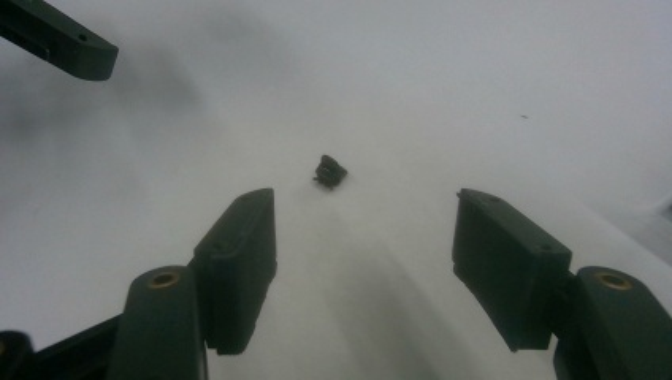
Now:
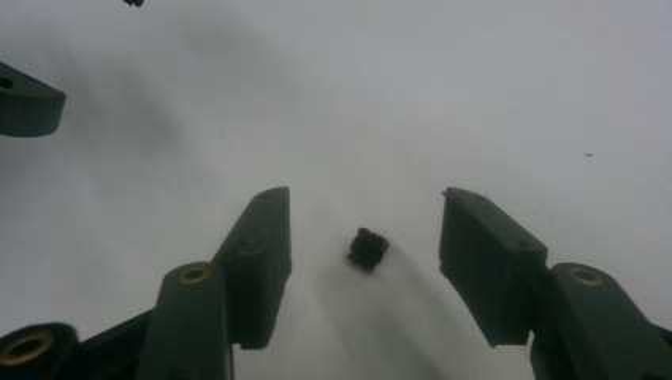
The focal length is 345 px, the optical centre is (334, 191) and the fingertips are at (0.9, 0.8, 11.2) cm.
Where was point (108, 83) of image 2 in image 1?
[147, 61]
